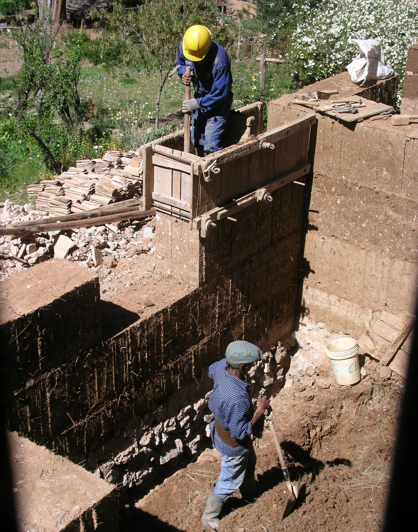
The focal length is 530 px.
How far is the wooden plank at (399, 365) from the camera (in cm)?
669.9
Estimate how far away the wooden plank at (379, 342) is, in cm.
675.8
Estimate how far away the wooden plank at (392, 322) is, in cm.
663.3
